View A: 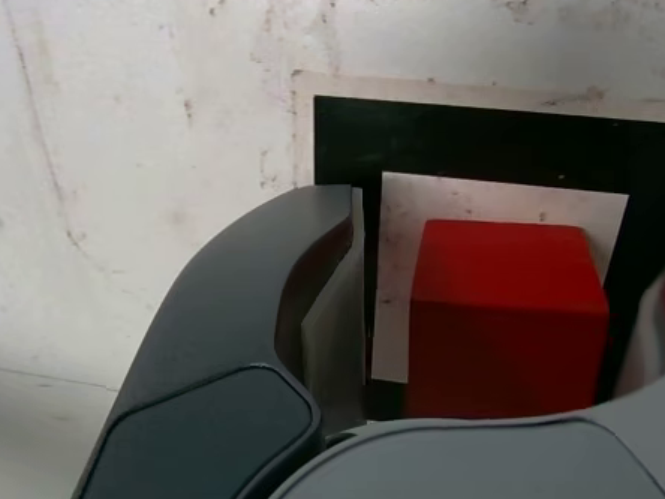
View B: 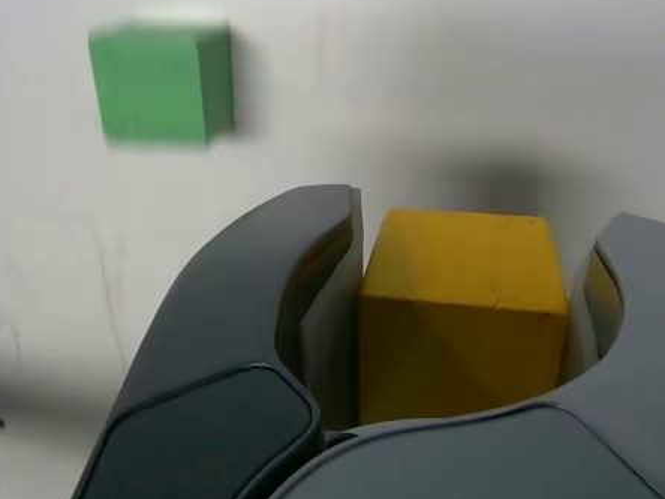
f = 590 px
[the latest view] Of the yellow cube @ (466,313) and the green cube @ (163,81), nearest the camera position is the yellow cube.
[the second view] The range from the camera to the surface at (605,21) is 220 mm.
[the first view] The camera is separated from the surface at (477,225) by 151 mm.
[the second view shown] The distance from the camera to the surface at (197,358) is 80 mm.
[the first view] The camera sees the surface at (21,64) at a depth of 157 mm.
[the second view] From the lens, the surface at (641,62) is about 225 mm away.
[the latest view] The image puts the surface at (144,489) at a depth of 64 mm.
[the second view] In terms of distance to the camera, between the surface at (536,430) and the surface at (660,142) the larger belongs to the surface at (660,142).
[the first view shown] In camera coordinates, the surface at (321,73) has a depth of 143 mm.
